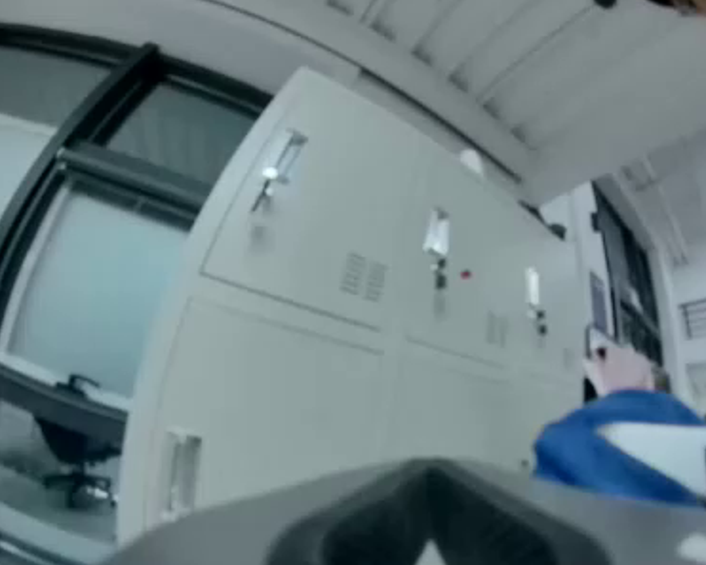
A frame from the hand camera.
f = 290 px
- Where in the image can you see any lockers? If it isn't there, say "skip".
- 328,307
